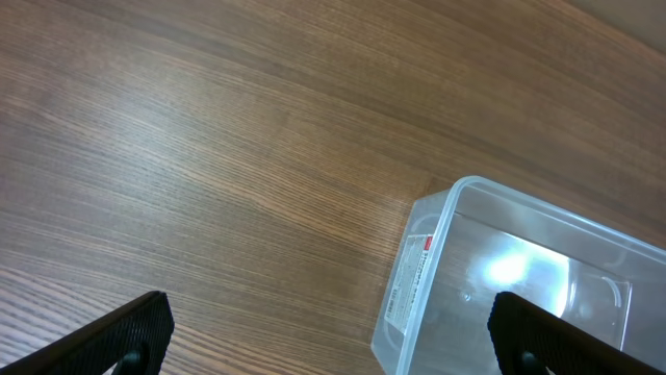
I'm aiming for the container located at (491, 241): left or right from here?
right
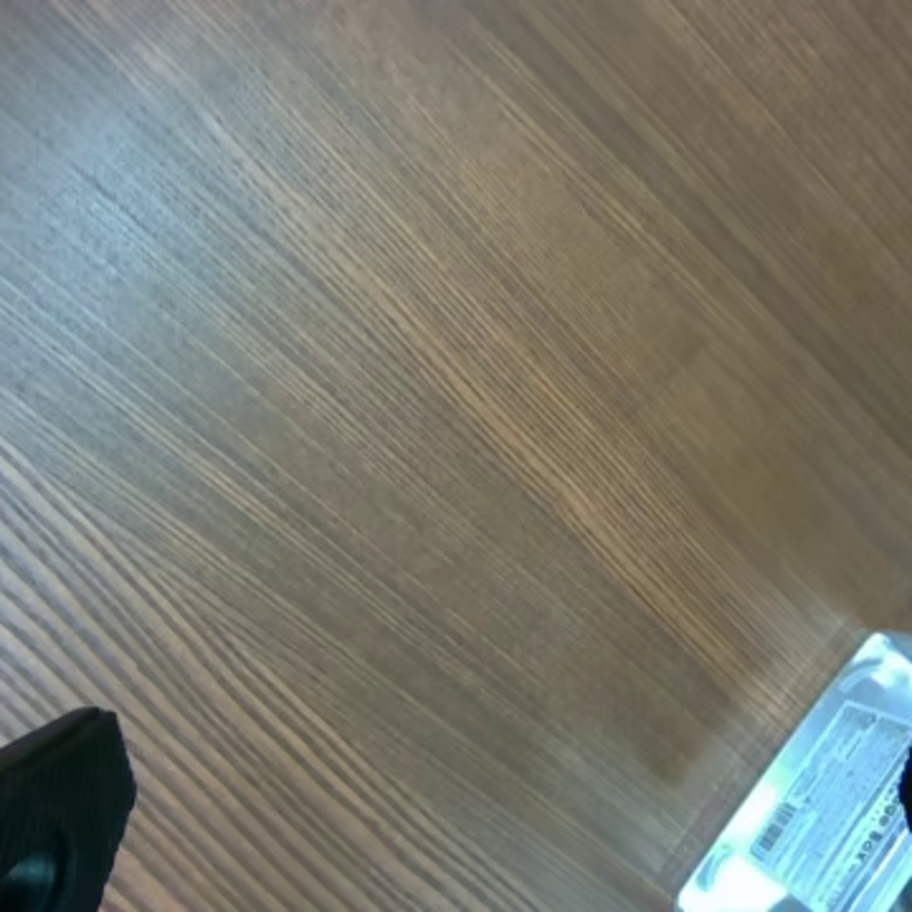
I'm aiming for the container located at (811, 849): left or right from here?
right
